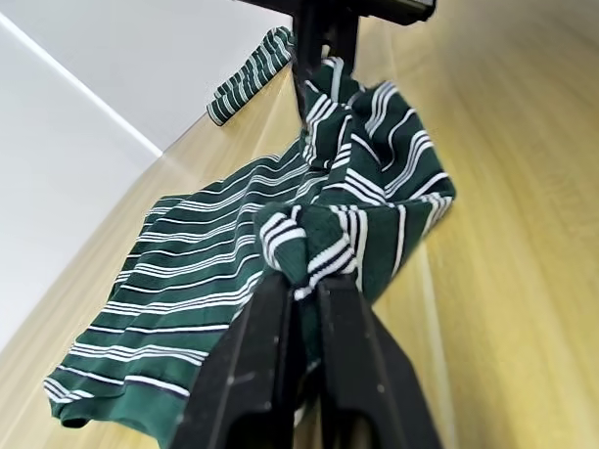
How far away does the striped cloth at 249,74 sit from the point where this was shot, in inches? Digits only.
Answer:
24.9
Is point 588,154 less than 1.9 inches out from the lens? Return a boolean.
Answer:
false
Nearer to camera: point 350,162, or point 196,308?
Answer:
point 350,162
